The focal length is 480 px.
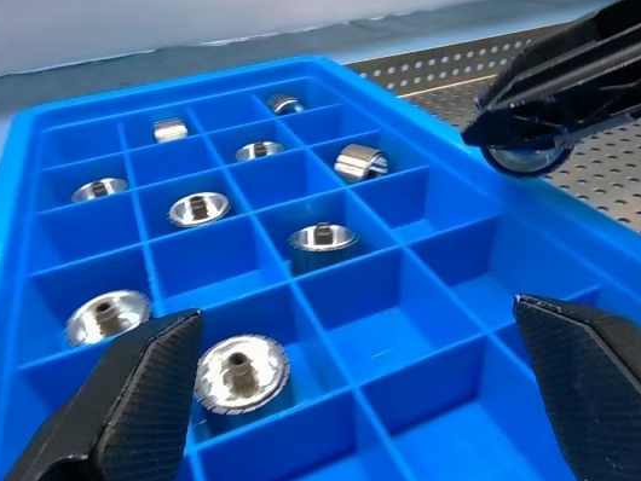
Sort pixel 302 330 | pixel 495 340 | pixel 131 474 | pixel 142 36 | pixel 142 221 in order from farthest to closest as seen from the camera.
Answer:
pixel 142 36 → pixel 142 221 → pixel 302 330 → pixel 495 340 → pixel 131 474

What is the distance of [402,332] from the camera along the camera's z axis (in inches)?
8.23

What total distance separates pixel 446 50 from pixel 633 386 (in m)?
0.479

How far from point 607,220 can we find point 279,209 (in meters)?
0.140

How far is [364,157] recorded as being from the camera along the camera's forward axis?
10.95 inches

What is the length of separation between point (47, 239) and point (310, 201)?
13.4 cm

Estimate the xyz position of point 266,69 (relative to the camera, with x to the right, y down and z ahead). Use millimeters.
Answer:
(-41, -131, 368)

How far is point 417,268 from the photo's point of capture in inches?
7.61

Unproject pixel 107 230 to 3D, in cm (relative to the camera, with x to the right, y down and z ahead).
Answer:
(-11.3, -0.5, 25.1)

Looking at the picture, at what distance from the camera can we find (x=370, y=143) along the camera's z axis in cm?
30.0

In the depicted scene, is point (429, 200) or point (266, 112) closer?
point (429, 200)

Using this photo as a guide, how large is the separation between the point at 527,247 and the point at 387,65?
315 mm

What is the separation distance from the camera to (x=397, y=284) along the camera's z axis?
212 mm

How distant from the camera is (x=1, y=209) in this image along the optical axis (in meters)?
0.215

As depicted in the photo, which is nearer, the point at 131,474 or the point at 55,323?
the point at 131,474

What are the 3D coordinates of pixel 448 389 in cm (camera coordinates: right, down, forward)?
(4.6, 5.4, 17.1)

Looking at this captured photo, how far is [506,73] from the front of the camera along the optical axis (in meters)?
0.168

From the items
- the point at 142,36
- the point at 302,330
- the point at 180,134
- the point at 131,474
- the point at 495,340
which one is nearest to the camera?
the point at 131,474

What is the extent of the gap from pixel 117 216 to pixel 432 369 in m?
0.179

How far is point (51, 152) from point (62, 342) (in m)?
0.158

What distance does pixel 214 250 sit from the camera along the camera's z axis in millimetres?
234

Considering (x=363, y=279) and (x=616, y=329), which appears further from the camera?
(x=363, y=279)

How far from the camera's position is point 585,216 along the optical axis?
0.586 feet
